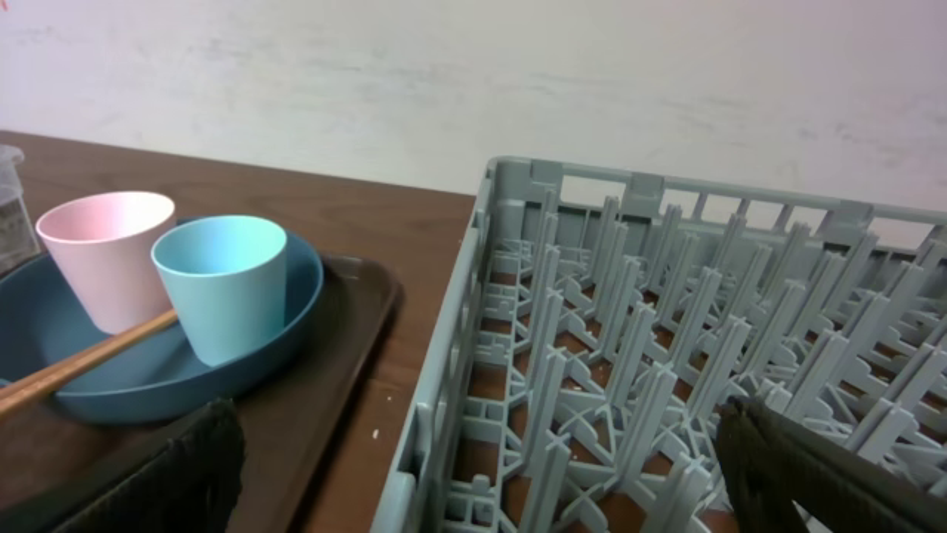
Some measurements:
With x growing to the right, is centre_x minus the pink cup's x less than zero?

No

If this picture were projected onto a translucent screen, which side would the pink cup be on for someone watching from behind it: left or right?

Right

